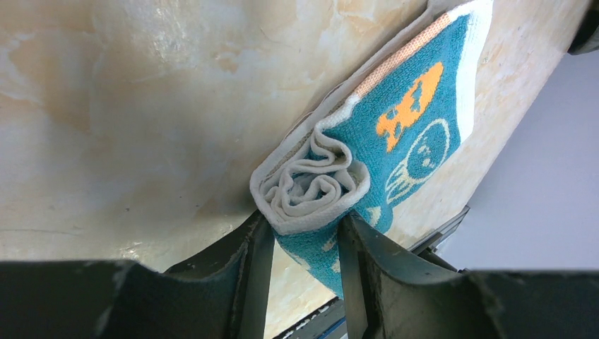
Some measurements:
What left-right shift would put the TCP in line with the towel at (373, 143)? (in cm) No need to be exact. 4 cm to the right, roughly.
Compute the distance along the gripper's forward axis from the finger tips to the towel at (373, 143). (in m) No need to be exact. Still 0.03 m.
